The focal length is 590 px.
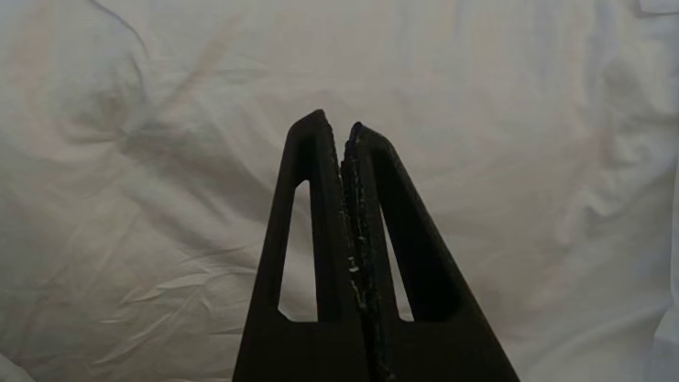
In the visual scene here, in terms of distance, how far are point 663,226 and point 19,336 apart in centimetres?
43.4

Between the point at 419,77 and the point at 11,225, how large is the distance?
0.900 feet

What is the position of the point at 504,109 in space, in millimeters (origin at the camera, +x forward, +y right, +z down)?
(354, 97, -48)

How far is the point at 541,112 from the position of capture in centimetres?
35.5

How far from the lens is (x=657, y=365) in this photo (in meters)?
0.35

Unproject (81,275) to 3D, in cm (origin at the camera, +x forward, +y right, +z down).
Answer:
(37.6, -16.9, 5.5)

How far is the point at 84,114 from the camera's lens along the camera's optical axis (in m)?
0.37

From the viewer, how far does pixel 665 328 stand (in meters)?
0.35

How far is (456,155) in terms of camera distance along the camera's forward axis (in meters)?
0.35

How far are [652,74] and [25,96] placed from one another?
38.7cm

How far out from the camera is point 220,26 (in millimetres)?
369

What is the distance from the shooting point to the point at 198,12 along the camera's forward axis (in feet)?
1.22

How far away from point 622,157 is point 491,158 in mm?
82

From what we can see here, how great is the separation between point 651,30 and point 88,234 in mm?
371

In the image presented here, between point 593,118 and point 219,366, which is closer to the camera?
point 593,118

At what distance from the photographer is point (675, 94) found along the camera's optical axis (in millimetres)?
359

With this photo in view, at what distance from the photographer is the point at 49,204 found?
36.4 centimetres

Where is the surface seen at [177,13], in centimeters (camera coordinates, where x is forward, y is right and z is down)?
(37.1, -10.5, -11.5)

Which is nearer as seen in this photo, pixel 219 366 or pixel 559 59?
pixel 559 59

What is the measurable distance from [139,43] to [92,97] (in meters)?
0.05

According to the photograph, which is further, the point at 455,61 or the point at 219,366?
the point at 219,366
